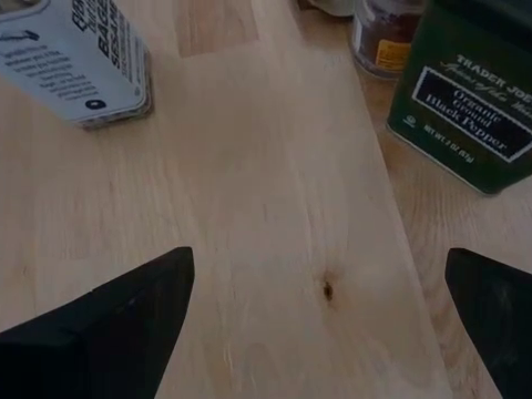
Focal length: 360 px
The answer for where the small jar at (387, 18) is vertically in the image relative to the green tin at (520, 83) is up.
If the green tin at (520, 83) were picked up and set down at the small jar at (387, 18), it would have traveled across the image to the left.
